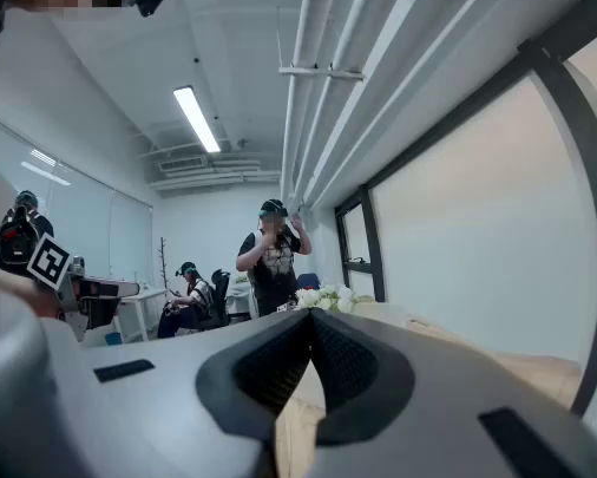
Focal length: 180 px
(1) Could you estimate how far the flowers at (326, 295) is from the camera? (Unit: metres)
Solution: approximately 0.50 m
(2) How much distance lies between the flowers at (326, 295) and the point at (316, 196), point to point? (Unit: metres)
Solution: approximately 2.18 m
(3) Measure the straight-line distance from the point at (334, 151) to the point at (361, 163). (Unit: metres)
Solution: approximately 0.33 m
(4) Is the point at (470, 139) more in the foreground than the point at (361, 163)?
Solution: yep
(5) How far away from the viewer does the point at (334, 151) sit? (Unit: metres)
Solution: approximately 1.41 m
